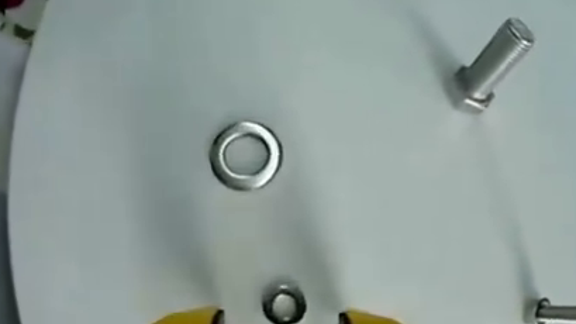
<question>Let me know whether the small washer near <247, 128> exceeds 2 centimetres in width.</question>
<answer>yes</answer>
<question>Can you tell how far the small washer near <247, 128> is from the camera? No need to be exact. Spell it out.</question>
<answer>fifteen centimetres</answer>
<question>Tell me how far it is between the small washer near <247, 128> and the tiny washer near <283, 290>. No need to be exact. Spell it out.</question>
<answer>eight centimetres</answer>
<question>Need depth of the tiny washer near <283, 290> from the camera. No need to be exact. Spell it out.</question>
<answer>thirteen centimetres</answer>
